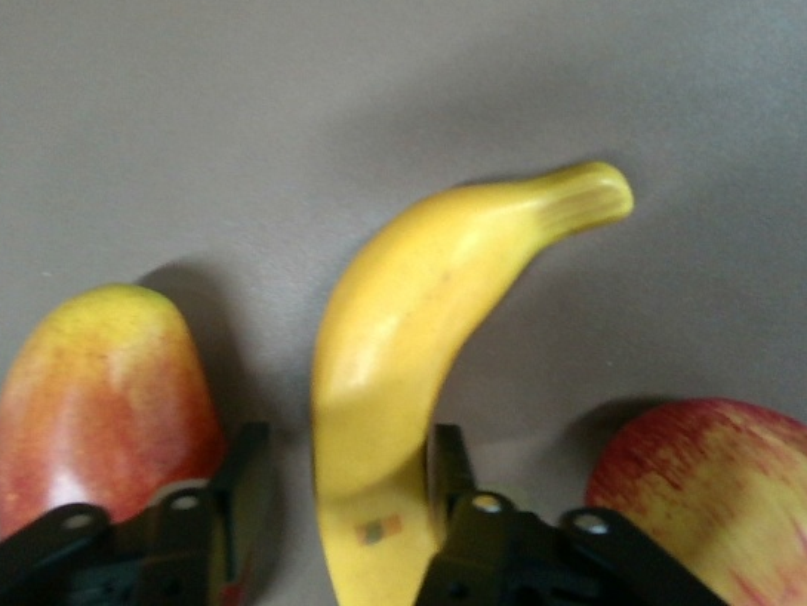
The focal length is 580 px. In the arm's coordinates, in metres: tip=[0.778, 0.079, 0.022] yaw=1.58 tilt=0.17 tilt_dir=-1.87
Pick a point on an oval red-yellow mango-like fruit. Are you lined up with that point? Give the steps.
Oval red-yellow mango-like fruit: at (99, 406)
Where the gripper would land: (349, 473)
Offset right in the picture ~ -0.057 m
Offset up in the picture ~ 0.027 m
Picture right, in the arm's axes = (cos(yaw), sin(yaw)) = (cos(1.58), sin(1.58)) = (-0.009, 1.000)
Picture up, in the arm's axes = (-sin(yaw), cos(yaw)) = (-1.000, -0.009)
Move = offset right * picture right + offset up * picture up = -0.057 * (-0.009, 1.000) + 0.027 * (-1.000, -0.009) = (-0.026, -0.057) m
Target = tip + move = (0.778, 0.079) + (-0.026, -0.057) = (0.752, 0.022) m
Length of the move = sqrt((-0.026)**2 + (-0.057)**2) = 0.063 m
Lined up (within 0.02 m)? 0.063 >= 0.02, so no
